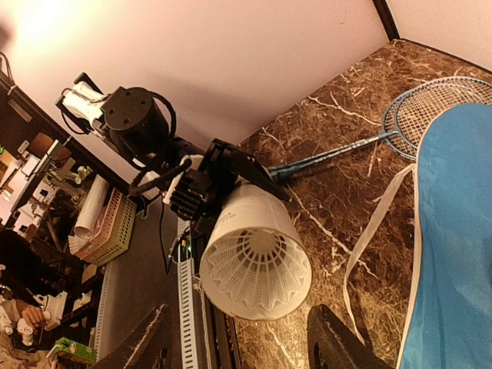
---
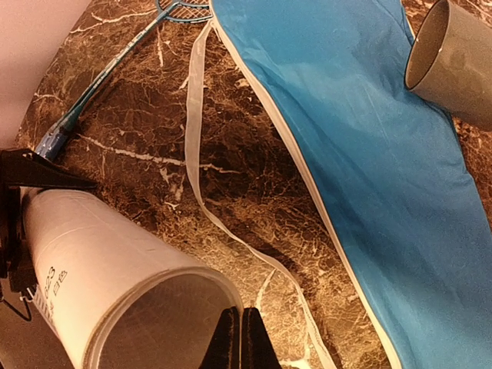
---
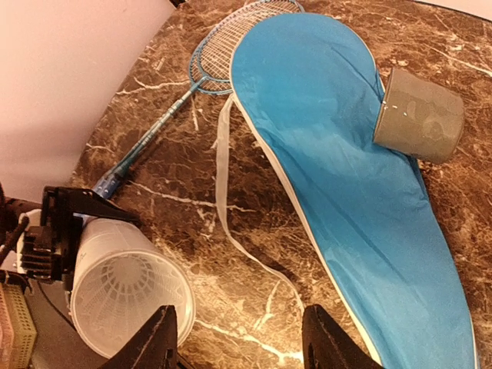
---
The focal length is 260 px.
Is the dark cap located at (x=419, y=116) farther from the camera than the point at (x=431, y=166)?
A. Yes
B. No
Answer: B.
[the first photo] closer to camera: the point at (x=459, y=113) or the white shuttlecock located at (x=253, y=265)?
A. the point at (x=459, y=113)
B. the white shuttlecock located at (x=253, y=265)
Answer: B.
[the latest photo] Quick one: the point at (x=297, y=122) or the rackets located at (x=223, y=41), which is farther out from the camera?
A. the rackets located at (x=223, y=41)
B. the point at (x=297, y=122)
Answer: A.
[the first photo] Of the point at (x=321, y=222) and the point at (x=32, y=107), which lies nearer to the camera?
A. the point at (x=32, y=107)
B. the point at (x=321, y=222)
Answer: B.
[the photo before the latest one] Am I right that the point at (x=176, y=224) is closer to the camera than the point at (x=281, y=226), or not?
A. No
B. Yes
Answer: A.
